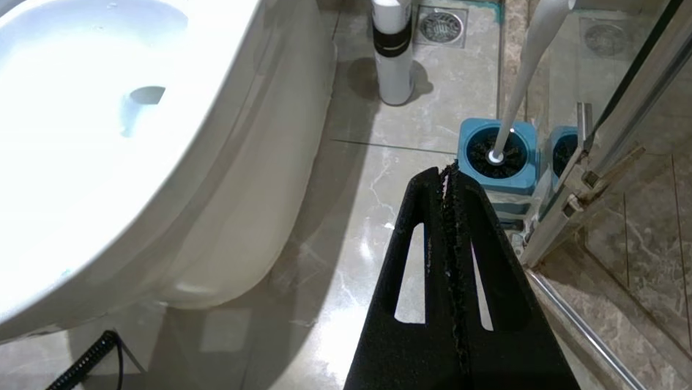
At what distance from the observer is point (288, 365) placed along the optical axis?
648mm

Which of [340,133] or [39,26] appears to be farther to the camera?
[340,133]

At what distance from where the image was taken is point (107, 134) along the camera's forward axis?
23.17 inches

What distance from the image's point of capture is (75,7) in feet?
1.76

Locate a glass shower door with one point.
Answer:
(658,67)

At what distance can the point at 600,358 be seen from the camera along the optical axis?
1.823ft

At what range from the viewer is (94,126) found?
0.58 metres

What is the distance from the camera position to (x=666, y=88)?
0.27 meters

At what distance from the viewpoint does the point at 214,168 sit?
0.41 metres

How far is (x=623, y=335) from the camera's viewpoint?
0.56 metres

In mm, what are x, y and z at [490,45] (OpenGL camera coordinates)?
(266, 274, -835)

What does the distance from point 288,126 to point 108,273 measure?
13.42 inches

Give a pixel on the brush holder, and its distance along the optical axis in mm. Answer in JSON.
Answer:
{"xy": [497, 155], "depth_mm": 561}

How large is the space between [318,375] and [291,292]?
12.3 centimetres

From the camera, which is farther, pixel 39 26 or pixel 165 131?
pixel 39 26

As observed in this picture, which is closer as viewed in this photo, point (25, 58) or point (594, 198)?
point (594, 198)

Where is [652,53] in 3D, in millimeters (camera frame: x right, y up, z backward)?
(178, 82, -254)

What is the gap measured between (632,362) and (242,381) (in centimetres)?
51.6

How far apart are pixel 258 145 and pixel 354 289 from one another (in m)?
0.25
